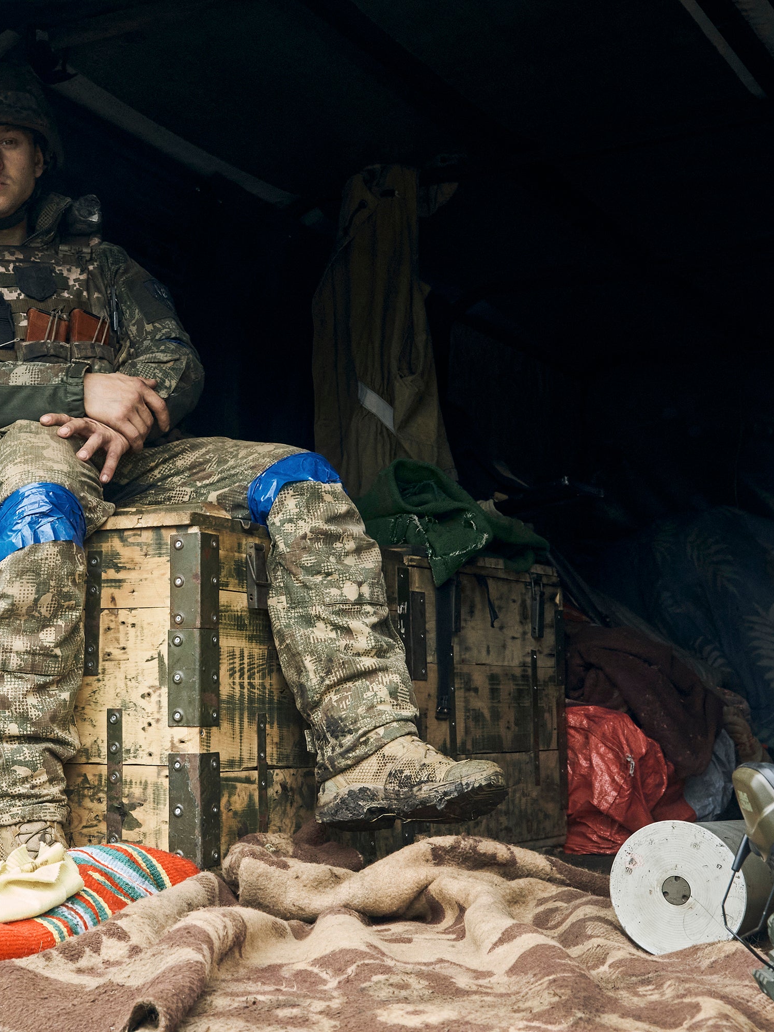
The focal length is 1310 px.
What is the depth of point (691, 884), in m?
2.162
